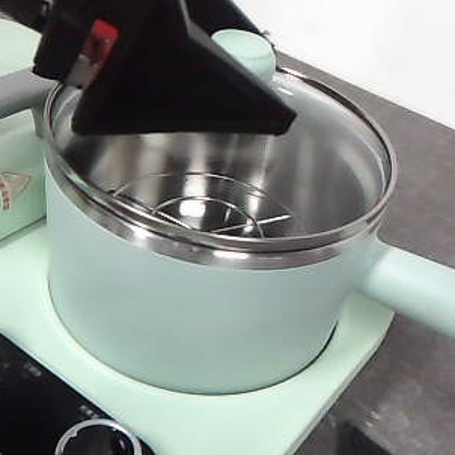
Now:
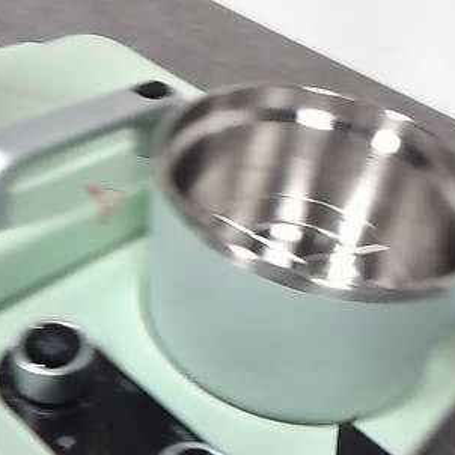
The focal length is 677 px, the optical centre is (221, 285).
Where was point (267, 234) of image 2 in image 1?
[171, 211]
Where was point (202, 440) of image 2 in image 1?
[108, 417]
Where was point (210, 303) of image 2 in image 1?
[106, 280]
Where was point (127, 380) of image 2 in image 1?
[32, 364]
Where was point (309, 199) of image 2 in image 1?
[210, 174]
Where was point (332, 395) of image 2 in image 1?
[236, 363]
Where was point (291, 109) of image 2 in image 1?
hidden
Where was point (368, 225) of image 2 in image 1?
[270, 195]
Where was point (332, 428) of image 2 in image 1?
[241, 396]
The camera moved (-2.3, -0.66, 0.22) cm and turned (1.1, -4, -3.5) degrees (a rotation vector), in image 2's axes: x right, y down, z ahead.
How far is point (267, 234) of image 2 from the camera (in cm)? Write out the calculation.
Match in image 1: (171, 211)
Lens distortion: small
Corrected for the turn = (171, 211) rotated by (-1.1, 4, 3.5) degrees = (223, 223)
Shift in x = 223 − 267 = -44 px
Pixels from centre = 223 − 221 = 2 px
Depth = (focal length × move right − pixels from centre × move ahead) / shift = (677 × (-2.3) − 2 × 0.22) / (-44) = (-1557.1 − 0.44) / (-44) = -1557.54 / (-44) = 35.4 cm
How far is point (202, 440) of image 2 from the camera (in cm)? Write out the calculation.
Match in image 1: (108, 417)
Lens distortion: small
Corrected for the turn = (108, 417) rotated by (-1.1, 4, 3.5) degrees = (148, 424)
Shift in x = 148 − 202 = -54 px
Pixels from centre = 148 − 221 = -73 px
Depth = (focal length × move right − pixels from centre × move ahead) / shift = (677 × (-2.3) − (-73) × 0.22) / (-54) = (-1557.1 − (-16.06)) / (-54) = -1541.04 / (-54) = 28.5 cm
